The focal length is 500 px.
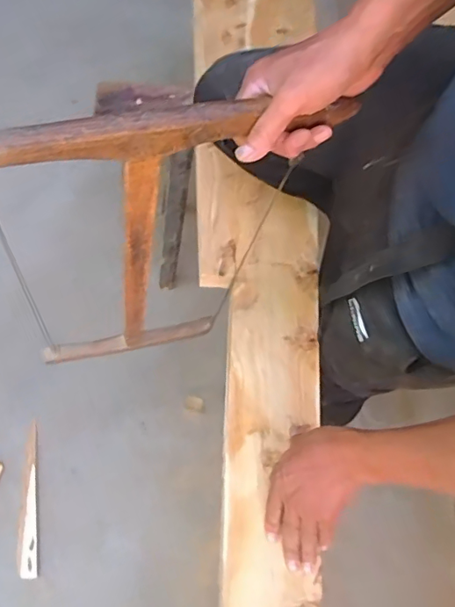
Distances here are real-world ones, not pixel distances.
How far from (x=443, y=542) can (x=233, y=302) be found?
0.886 m

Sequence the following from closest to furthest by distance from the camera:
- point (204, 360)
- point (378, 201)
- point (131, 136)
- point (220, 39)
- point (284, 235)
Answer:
1. point (131, 136)
2. point (378, 201)
3. point (284, 235)
4. point (220, 39)
5. point (204, 360)

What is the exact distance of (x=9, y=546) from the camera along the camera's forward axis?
109.6 cm

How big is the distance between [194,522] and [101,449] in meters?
0.281

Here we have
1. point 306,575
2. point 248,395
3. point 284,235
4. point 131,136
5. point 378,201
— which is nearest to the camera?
point 131,136

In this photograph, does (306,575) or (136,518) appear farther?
(136,518)

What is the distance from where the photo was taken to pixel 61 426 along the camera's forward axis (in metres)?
1.221

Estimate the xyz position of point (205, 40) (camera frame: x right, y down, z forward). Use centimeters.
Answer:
(-5.1, -52.4, 99.2)

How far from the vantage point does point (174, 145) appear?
418 mm

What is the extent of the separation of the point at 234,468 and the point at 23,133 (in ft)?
1.643

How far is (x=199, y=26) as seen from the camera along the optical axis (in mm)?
1012

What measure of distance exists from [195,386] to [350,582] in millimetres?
566

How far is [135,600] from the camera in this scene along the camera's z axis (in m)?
1.081

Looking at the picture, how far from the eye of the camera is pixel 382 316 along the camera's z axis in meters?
0.575

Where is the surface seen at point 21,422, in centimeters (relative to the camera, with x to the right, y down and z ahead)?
(-53.2, 30.4, 121.3)

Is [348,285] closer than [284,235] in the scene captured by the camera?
Yes

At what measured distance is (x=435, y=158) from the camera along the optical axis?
1.388ft

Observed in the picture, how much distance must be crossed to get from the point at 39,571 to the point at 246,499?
28.12 inches

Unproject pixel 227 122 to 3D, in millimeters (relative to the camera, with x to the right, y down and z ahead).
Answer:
(-3, -151, 419)

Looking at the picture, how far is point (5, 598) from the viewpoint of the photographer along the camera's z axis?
1058mm

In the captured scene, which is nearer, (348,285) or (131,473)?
(348,285)

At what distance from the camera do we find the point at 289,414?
0.717 m

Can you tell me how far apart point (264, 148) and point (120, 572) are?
1.041 metres
